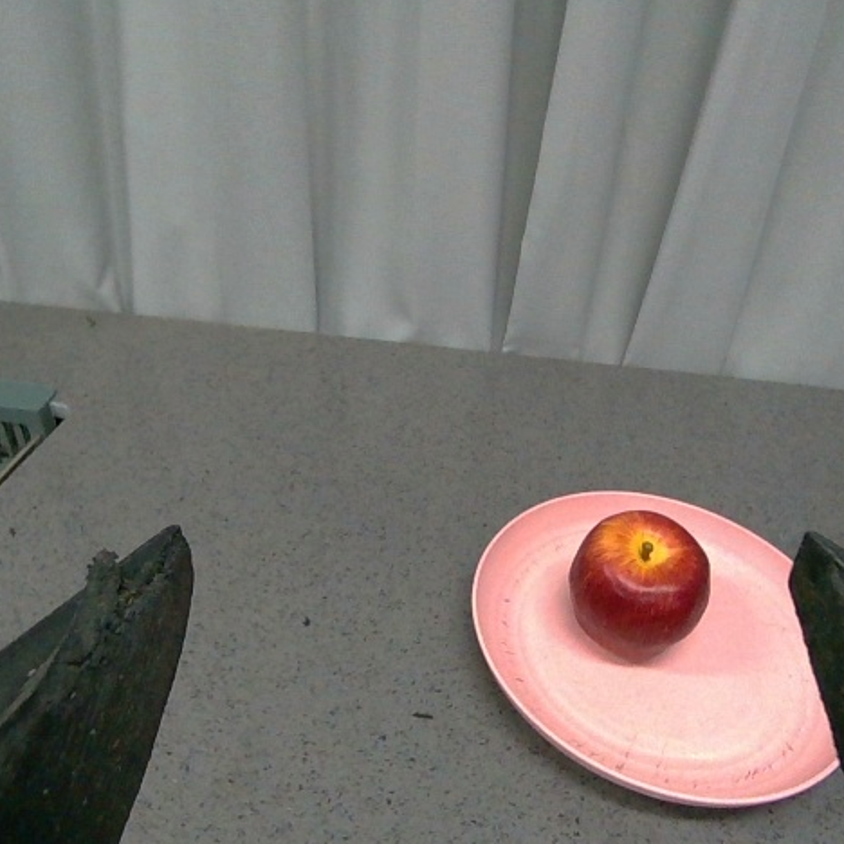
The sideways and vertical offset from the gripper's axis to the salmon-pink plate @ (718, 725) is 6.2 in to the right and 10.9 in down.
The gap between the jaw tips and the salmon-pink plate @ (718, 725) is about 14.4 in.
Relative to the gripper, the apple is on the right.
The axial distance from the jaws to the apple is 8.8 in.
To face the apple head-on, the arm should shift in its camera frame down.
